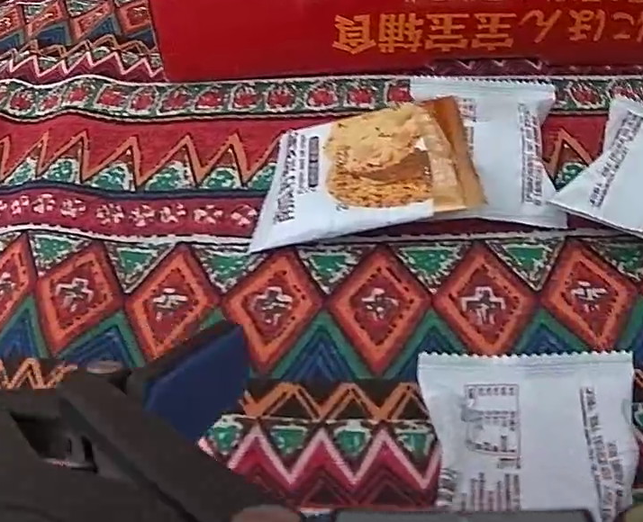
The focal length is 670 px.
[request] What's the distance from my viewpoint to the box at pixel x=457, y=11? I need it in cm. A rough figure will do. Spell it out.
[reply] twenty-nine centimetres
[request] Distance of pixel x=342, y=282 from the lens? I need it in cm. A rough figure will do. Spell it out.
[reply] twenty-three centimetres
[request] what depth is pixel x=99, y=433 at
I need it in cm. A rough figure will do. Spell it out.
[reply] eight centimetres
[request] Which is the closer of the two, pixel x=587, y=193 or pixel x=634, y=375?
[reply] pixel x=634, y=375
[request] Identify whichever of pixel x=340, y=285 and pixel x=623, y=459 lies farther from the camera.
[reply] pixel x=340, y=285
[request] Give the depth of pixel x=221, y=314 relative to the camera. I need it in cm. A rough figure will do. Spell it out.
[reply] twenty-three centimetres
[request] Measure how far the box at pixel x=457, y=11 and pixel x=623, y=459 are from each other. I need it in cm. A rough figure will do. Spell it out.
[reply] twenty-one centimetres
